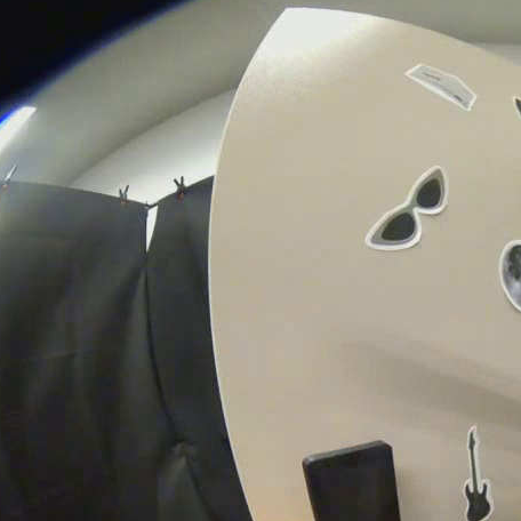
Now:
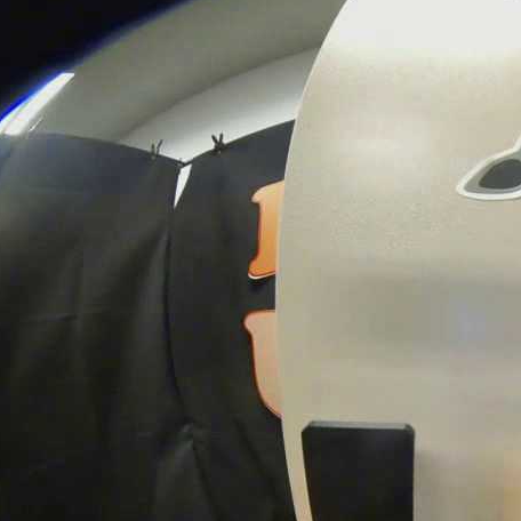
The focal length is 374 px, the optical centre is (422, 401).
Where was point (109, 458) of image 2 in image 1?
[114, 478]
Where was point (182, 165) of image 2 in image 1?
[148, 207]
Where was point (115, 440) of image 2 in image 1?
[118, 462]
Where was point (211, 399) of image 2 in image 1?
[199, 419]
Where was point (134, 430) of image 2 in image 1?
[134, 451]
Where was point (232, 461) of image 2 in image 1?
[222, 472]
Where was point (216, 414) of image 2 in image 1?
[204, 432]
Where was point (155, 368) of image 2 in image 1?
[147, 396]
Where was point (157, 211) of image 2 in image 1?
[132, 254]
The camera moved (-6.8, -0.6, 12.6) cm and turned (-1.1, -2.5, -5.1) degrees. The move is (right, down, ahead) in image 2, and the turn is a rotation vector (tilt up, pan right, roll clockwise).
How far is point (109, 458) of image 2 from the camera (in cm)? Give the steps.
Same point in image 1: (114, 478)
Lens distortion: too large to triangulate
Estimated depth ≈ 66.4 cm
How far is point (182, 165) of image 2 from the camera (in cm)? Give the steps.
Same point in image 1: (148, 207)
Lens distortion: too large to triangulate
Estimated depth ≈ 74.8 cm
